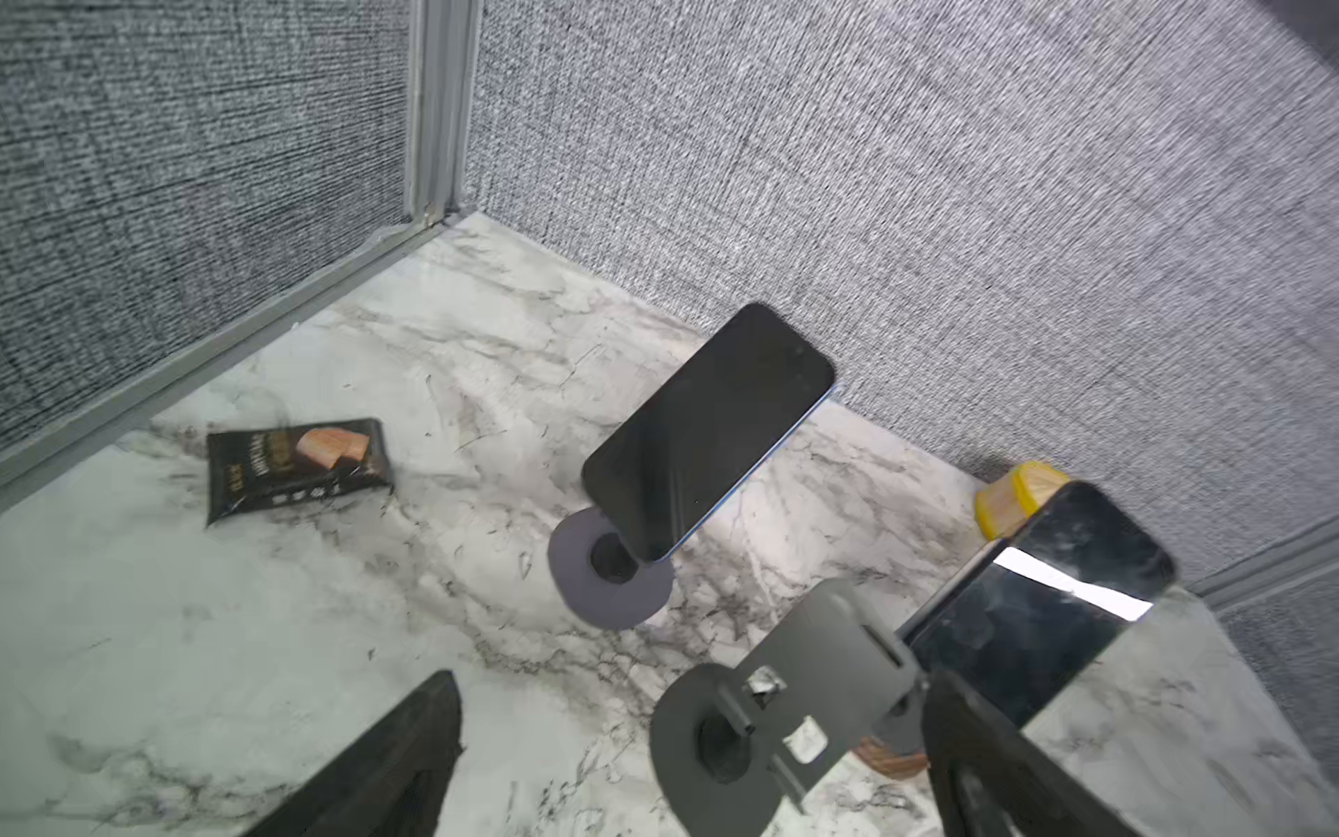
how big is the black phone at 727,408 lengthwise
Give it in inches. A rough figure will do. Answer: My estimate is 6 inches.
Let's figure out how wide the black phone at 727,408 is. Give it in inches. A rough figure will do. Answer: My estimate is 3 inches.
